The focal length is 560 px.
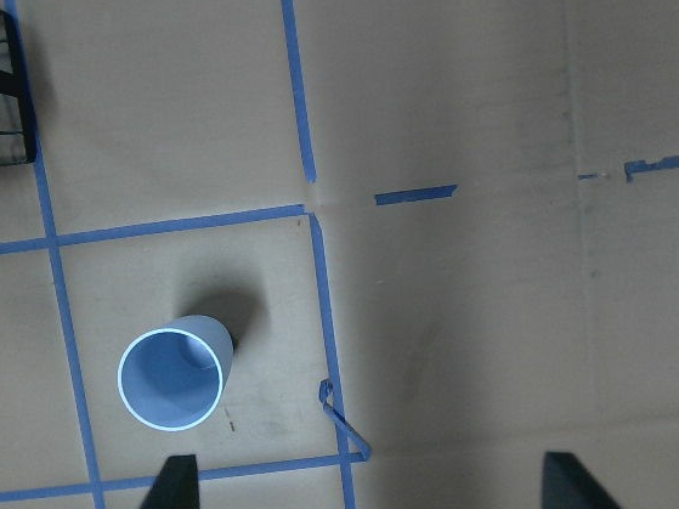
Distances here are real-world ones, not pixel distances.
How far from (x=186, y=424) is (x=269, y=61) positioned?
310 mm

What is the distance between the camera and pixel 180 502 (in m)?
0.13

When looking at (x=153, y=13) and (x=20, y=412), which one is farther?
(x=20, y=412)

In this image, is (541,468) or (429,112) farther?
(541,468)

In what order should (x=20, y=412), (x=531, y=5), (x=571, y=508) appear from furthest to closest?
(x=20, y=412), (x=531, y=5), (x=571, y=508)

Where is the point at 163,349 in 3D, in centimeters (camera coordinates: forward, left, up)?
(49.6, 15.6, -8.4)

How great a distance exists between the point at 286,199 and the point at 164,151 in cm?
11.6

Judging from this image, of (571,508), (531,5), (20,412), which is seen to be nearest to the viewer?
(571,508)

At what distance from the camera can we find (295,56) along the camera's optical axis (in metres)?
0.49

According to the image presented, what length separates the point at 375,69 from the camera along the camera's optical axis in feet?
1.61

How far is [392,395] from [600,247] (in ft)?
0.76

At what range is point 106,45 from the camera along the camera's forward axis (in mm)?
487

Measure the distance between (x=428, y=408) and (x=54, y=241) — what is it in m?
0.38

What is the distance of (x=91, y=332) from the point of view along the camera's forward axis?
520 mm

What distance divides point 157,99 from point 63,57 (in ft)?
0.29

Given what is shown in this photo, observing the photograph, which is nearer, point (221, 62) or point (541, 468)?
point (221, 62)

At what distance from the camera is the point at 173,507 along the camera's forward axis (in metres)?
0.12

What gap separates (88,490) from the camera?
53.9 centimetres

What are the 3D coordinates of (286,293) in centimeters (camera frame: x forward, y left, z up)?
(51.5, 4.9, -3.6)

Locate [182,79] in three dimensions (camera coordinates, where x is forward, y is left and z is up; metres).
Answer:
(0.491, 0.137, 0.154)

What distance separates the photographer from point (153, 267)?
0.51 m

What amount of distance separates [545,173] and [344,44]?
0.21 m

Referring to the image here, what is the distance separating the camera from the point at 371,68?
49.0 centimetres
